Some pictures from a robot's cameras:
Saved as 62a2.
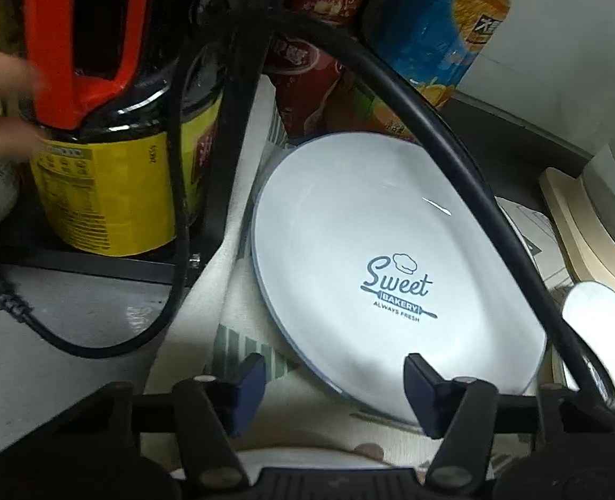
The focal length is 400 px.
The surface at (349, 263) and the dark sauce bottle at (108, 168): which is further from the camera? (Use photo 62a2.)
surface at (349, 263)
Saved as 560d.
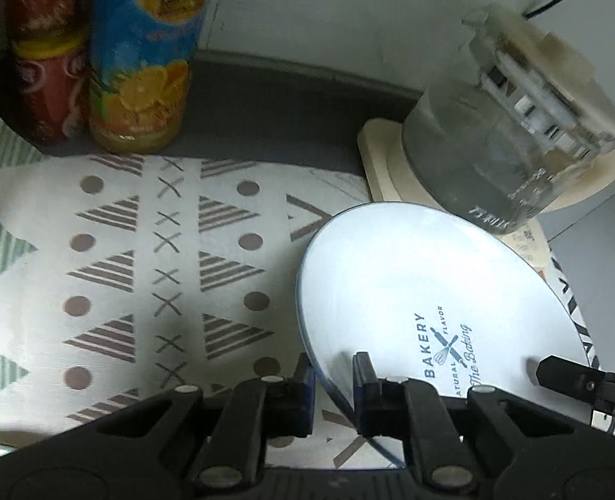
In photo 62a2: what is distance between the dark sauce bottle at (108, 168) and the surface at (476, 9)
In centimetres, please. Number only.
21.9
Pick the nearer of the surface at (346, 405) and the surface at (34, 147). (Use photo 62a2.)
surface at (34, 147)
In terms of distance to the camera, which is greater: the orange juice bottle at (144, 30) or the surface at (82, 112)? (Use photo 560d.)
surface at (82, 112)
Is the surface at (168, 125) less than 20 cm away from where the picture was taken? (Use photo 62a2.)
yes
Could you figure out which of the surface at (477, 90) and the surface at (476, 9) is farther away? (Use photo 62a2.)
surface at (477, 90)
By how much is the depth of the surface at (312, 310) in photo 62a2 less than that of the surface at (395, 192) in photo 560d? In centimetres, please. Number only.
12.1
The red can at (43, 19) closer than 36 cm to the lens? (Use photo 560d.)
yes
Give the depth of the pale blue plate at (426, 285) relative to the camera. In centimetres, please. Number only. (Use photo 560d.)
20.5
